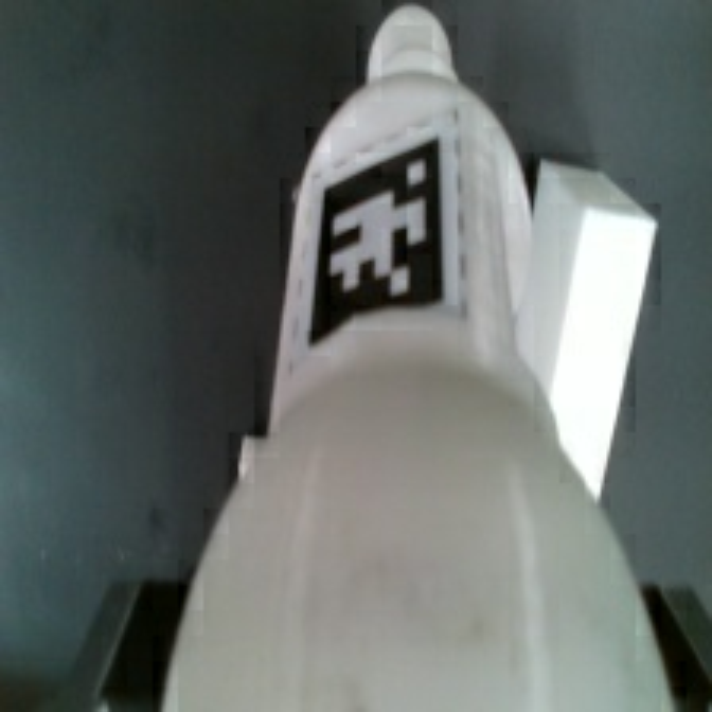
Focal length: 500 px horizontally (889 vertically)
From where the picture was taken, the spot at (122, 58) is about 14.5 centimeters away.
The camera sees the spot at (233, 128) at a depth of 15.1 centimeters.
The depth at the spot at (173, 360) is 16.7 centimeters.
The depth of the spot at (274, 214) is 15.8 centimeters.
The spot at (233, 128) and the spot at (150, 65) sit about 2.5 centimeters from each other.
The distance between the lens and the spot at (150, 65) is 14.6 centimeters.
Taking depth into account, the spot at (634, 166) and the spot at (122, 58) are 15.8 centimeters apart.
